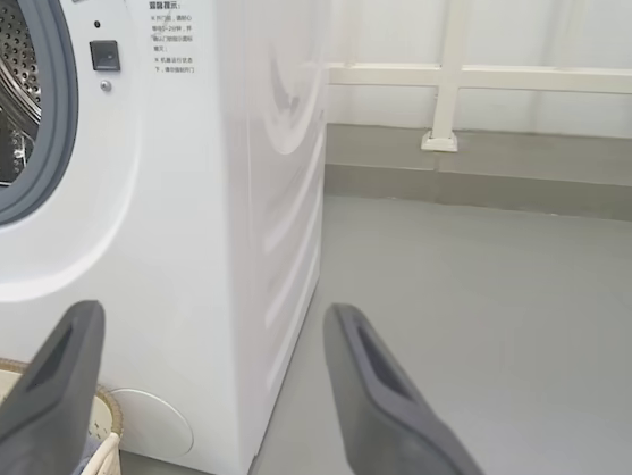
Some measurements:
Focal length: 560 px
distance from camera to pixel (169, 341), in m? Approx. 0.509m.
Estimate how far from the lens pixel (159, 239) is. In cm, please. Approx. 45.4cm.
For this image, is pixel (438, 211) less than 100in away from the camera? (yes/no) Yes.
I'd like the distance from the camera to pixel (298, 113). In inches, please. Approx. 25.1in.
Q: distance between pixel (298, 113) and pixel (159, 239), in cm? Approx. 25.3cm.
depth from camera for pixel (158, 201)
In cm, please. Approx. 43.6cm.
